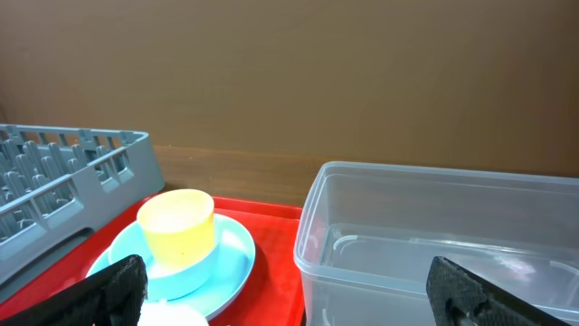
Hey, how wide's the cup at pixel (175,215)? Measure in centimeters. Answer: 7.2
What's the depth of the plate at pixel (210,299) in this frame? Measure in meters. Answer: 0.293
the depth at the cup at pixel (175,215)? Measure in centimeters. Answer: 29.8
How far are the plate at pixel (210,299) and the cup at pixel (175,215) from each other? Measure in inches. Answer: 3.6
